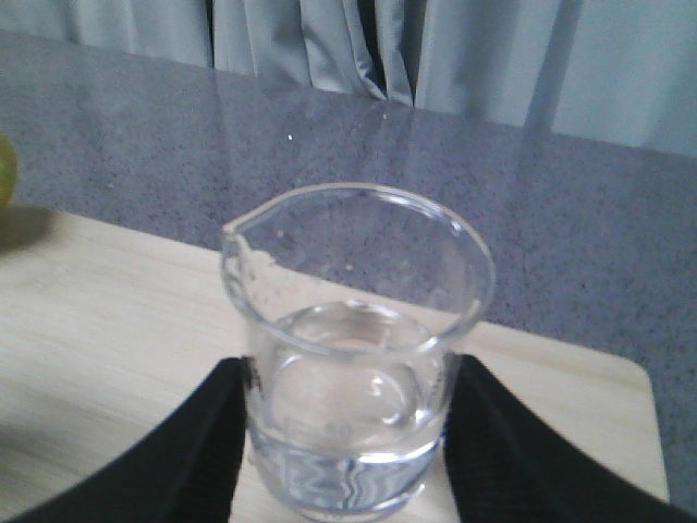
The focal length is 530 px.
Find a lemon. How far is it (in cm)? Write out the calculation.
Position in the image: (8, 157)
Edge pixels: (8, 140), (8, 202)
Size in pixels = 202 - 140 = 62 px
True size ~ 2.8 cm
Depth = focal length * true size / size in pixels = 530 * 2.8 / 62 = 23.9 cm
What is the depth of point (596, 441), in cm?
17.3
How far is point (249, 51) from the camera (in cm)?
55.8
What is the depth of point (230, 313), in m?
0.215
